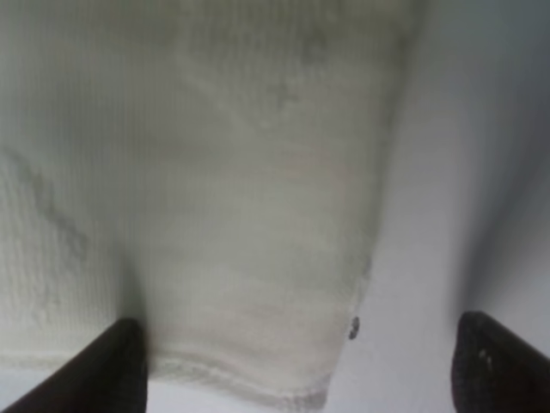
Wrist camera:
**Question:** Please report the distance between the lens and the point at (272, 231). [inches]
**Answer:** 4.6in

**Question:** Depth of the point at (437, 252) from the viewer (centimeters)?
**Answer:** 11.7cm

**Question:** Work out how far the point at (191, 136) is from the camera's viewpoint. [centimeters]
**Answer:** 10.9cm

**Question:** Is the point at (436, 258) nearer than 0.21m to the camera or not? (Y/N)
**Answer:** Y

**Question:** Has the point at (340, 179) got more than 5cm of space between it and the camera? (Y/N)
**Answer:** Y

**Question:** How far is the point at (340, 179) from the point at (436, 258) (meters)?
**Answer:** 0.029m

